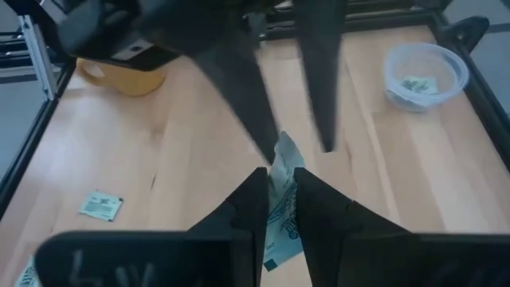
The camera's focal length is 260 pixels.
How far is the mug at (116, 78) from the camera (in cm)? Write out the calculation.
Physical span ~ 14.1 cm
Endpoints: (79, 74), (161, 84)
Span in pixels = sqrt((161 - 79)**2 + (84 - 74)**2) = 83 px
Depth = focal length * physical span / span in pixels = 260 * 14.1 / 83 = 44.2 cm
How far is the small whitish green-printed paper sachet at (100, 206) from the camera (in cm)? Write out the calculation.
Physical span ~ 3.4 cm
Endpoints: (97, 217), (104, 194)
Span in pixels = sqrt((104 - 97)**2 + (217 - 194)**2) = 24 px
Depth = focal length * physical span / span in pixels = 260 * 3.4 / 24 = 36.8 cm
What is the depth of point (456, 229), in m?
0.298
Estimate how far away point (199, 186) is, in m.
0.368
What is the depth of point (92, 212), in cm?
36.6
